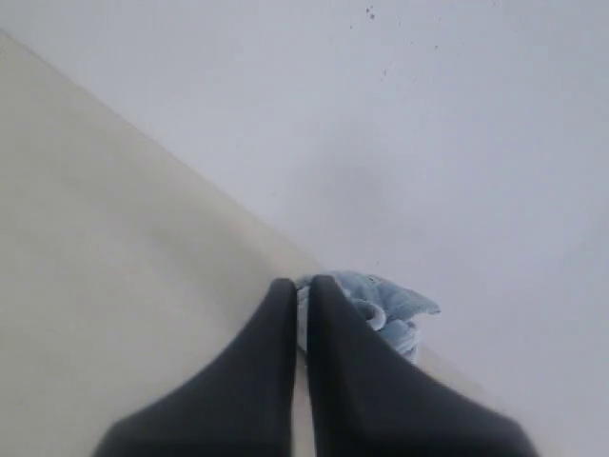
State whether the towel at (381,307) appears left or right of the gripper.
Answer: right
In the direction the gripper is pointing, how far off is the towel at (381,307), in cm? Digits only.
Answer: 37.4
